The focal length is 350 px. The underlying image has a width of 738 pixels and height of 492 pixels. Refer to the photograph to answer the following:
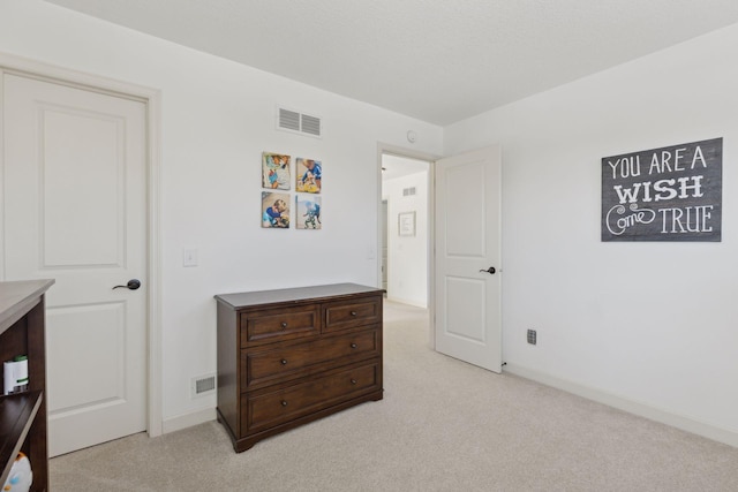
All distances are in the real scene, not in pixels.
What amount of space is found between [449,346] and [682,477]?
208cm

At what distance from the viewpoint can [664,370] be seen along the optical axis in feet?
7.97

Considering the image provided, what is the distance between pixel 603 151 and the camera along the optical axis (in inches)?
107

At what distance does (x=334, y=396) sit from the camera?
2500 mm

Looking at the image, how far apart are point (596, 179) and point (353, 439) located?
265 centimetres

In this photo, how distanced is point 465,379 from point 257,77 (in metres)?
3.06

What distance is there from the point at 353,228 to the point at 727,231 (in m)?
2.58

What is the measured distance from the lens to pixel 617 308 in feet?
8.70

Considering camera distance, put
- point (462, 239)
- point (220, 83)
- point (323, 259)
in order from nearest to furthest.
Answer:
point (220, 83) < point (323, 259) < point (462, 239)

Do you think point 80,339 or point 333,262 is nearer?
point 80,339

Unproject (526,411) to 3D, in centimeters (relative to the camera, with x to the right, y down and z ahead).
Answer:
(115, 122, 256)

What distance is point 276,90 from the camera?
2.75m

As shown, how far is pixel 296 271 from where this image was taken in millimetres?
2857

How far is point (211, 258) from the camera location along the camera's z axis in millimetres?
2457

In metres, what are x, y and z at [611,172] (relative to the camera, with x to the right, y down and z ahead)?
(1.85, -0.56, 2.66)

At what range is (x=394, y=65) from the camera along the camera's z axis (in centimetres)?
261

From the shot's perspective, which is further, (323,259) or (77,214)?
(323,259)

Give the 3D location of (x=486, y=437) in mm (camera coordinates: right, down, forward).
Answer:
(748, 1223, 2230)

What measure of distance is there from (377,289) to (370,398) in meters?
0.83

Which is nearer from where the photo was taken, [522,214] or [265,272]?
[265,272]

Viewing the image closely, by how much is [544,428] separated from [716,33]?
275 cm

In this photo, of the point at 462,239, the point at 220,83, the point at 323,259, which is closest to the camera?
the point at 220,83

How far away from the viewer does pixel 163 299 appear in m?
2.27
